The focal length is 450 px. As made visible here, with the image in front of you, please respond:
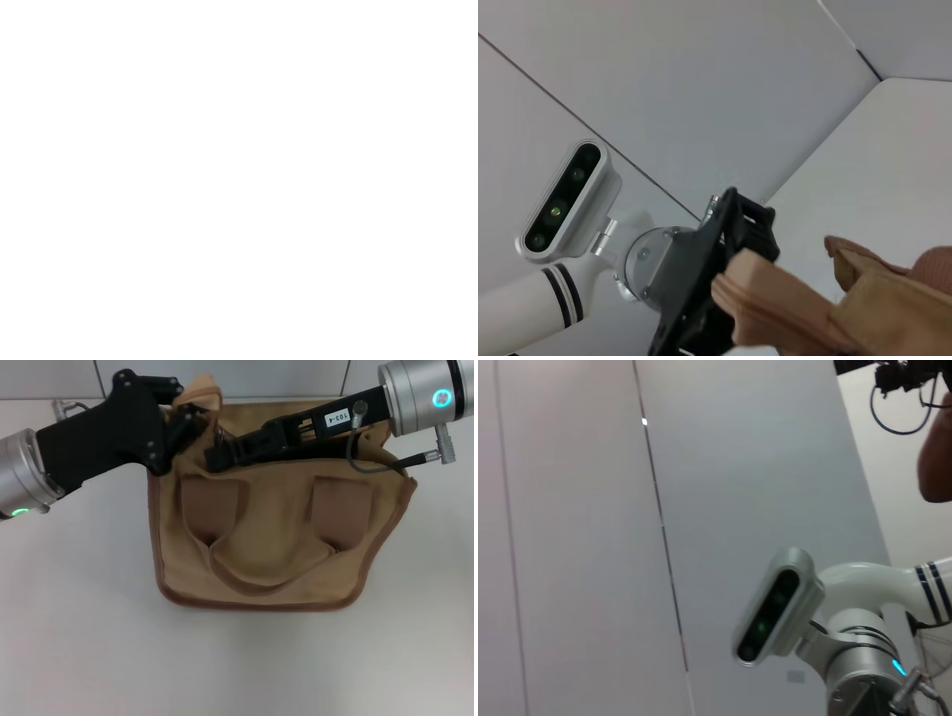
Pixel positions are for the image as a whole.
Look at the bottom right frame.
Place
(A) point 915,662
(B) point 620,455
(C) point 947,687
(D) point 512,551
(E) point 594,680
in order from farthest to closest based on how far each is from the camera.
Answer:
(C) point 947,687, (B) point 620,455, (A) point 915,662, (E) point 594,680, (D) point 512,551

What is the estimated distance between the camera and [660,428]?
0.984 meters

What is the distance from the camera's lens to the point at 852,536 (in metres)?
0.809

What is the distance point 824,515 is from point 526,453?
514 millimetres

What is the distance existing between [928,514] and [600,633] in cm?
226.2

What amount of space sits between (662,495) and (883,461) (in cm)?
195.0

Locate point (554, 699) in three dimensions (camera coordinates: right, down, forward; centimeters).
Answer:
(-18.2, 18.8, 53.5)

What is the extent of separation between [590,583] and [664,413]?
479 millimetres

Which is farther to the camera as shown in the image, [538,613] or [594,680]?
[594,680]

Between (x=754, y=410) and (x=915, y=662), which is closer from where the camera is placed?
(x=915, y=662)

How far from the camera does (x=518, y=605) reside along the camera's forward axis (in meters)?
0.520

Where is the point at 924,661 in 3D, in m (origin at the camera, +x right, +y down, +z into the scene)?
(1.225, 0.693, 2.600)

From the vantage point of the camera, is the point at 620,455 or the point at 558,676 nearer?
the point at 558,676

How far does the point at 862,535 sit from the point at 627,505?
0.426 m

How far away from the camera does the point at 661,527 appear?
0.934 m

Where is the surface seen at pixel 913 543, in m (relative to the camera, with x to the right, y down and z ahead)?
(1.099, 0.019, 2.456)

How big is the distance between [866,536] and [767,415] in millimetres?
309

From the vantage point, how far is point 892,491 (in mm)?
2524

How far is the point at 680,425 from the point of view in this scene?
0.971 metres

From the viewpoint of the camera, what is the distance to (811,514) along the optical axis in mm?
841

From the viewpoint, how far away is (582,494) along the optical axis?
0.702 m

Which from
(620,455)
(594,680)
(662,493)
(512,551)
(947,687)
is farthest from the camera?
(947,687)

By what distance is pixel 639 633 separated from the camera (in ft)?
2.458
